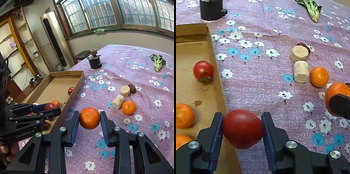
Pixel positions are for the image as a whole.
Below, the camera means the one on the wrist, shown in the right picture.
| the cardboard tray at 193,91 vs the red tomato at 242,129 nearer camera | The red tomato |
| Distance (the red tomato at 242,129, the cardboard tray at 193,91) | 13.2 cm |
| the red tomato at 242,129 width (real) | 2.8 cm |
